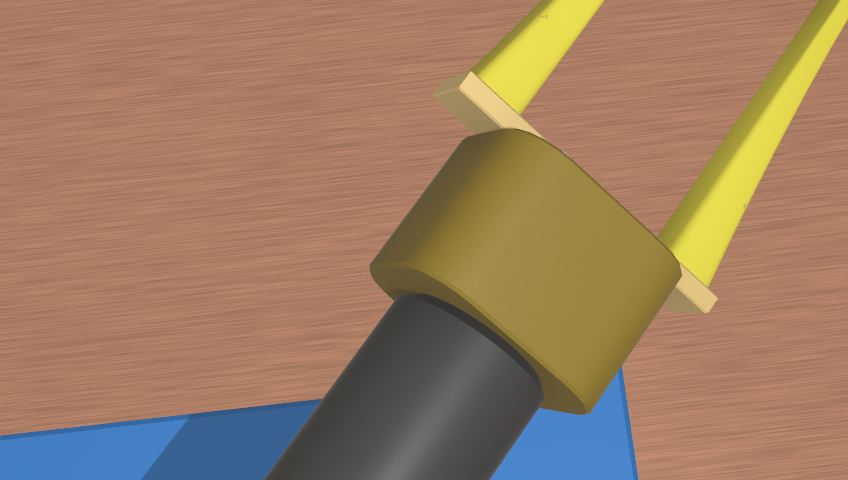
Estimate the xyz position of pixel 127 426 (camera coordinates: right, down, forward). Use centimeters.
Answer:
(-10.3, 6.5, 51.4)

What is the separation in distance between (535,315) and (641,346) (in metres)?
1.046

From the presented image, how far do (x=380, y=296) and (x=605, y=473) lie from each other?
0.891 meters

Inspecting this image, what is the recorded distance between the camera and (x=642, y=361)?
1.380 m

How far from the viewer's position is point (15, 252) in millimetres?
1406

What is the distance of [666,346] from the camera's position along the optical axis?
54.46 inches

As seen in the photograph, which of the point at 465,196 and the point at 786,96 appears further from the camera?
the point at 786,96

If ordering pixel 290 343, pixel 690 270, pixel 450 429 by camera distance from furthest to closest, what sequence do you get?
pixel 290 343
pixel 690 270
pixel 450 429

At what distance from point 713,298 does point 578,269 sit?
2.10 inches

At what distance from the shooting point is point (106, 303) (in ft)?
4.573

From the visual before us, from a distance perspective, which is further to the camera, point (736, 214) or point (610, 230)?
point (736, 214)

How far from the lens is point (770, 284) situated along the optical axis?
139.7 centimetres

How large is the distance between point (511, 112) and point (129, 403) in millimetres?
1057

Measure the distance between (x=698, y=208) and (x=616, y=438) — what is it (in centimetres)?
14.0

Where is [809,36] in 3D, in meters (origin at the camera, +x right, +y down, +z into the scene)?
(0.109, -0.057, 0.416)

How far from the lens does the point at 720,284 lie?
1.397 m

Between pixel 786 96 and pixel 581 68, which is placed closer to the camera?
pixel 786 96

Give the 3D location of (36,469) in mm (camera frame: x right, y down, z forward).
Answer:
(-134, 79, 511)

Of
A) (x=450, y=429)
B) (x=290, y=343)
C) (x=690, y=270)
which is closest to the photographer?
(x=450, y=429)

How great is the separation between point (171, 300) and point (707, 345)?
1.660 ft

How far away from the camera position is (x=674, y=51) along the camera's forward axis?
57.15 inches

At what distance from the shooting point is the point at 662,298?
0.374 m

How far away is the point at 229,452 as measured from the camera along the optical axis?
0.512 meters
